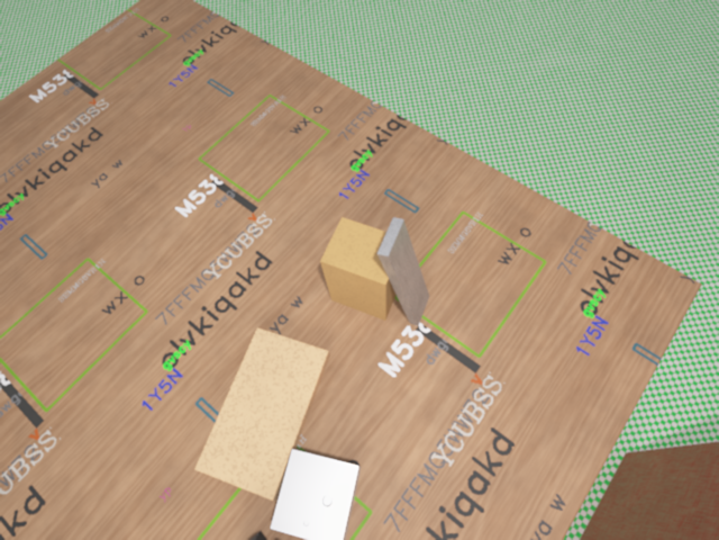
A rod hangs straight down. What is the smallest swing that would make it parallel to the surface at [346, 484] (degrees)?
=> 90°.
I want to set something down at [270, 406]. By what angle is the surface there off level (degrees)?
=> 0°.
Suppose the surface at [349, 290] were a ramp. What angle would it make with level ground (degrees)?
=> 90°.
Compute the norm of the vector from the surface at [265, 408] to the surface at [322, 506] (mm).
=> 129 millimetres.
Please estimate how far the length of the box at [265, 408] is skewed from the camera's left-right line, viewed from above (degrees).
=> 71°.
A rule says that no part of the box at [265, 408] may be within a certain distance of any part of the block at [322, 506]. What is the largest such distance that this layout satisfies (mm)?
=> 5 millimetres.
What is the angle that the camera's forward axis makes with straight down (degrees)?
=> 25°.
